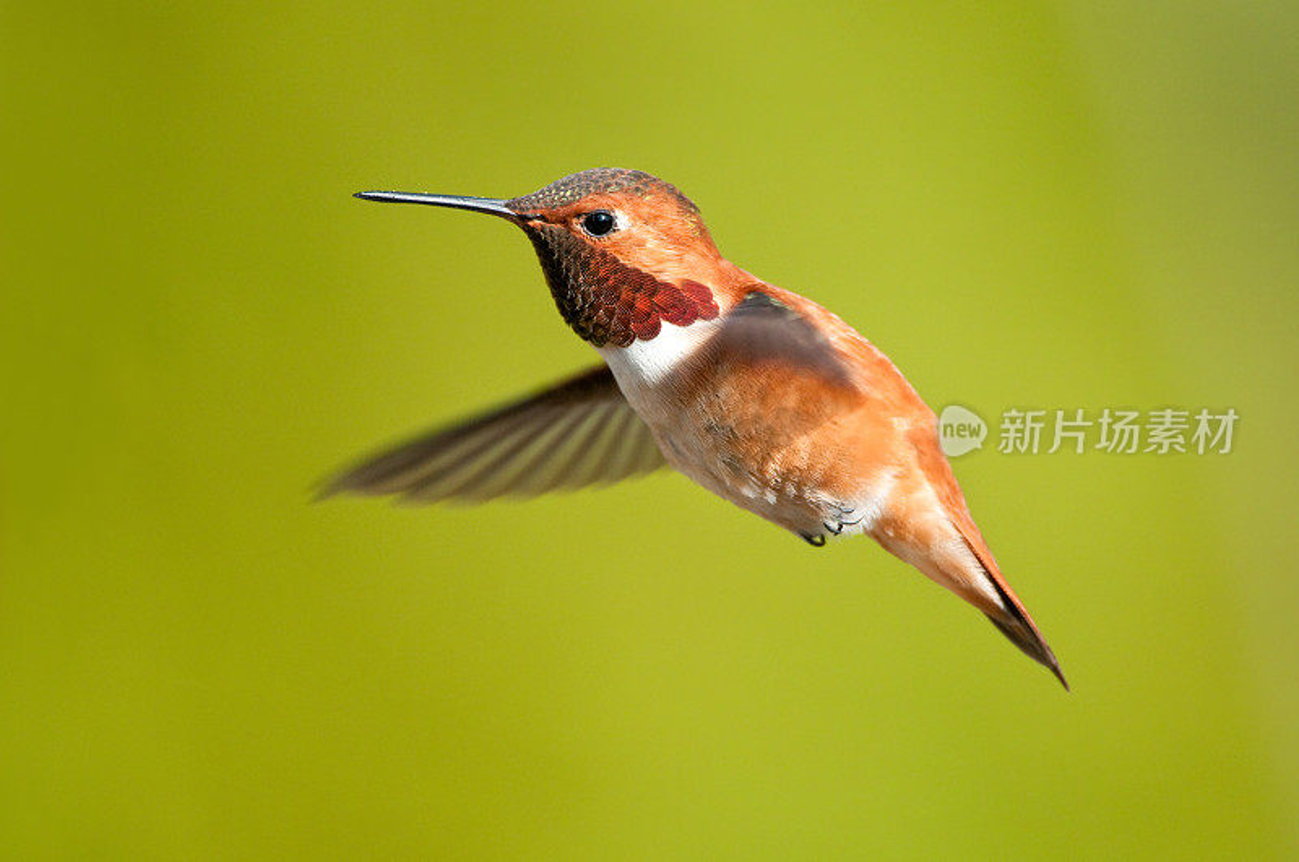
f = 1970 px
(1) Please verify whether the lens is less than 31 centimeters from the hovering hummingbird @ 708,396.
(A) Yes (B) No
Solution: (A) Yes
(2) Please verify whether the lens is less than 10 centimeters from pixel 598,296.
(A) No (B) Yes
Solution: (A) No
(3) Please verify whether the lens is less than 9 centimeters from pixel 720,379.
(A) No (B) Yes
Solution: (A) No
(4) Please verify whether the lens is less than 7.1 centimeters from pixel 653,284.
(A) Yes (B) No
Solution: (B) No
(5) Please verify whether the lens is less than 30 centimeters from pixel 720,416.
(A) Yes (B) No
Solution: (A) Yes
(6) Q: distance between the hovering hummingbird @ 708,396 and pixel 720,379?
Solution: 0.3 centimeters.
